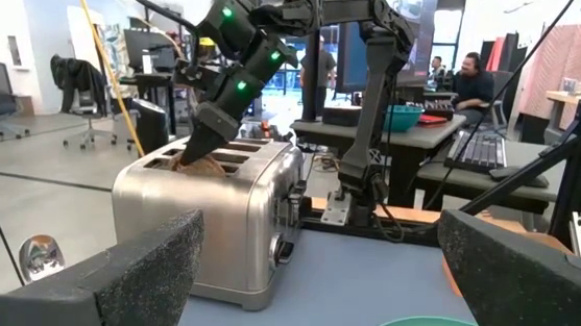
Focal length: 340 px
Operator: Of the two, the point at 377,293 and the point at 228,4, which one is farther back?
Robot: point at 377,293
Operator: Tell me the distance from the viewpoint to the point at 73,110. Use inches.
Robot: 190.0
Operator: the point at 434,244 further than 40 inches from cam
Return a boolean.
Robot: false
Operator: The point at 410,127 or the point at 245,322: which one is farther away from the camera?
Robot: point at 410,127
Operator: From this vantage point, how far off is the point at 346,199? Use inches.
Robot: 30.8
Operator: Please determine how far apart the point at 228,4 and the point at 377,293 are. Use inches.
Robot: 18.4
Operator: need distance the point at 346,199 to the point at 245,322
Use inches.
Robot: 15.6
